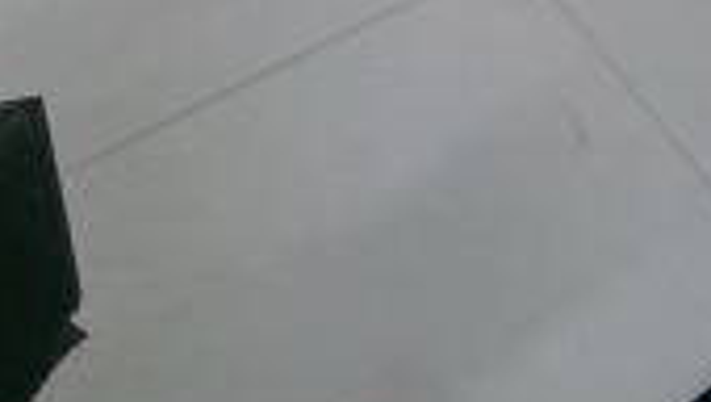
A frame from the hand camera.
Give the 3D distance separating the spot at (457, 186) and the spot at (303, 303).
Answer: About 4.2 centimeters.
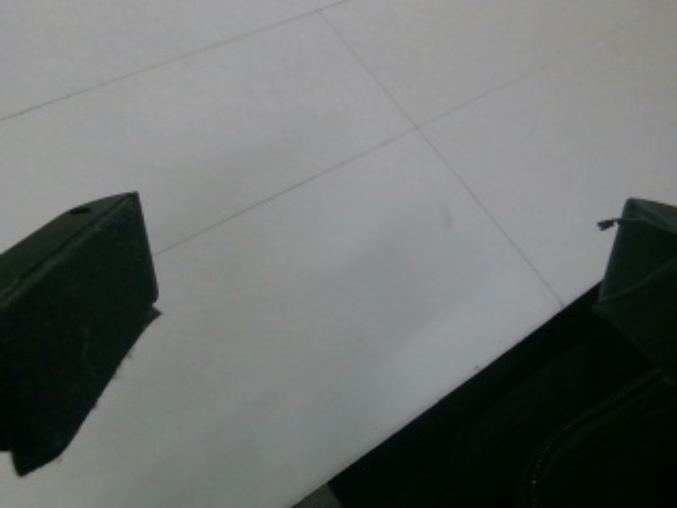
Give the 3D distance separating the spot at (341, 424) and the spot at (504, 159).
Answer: About 14.7 centimeters.
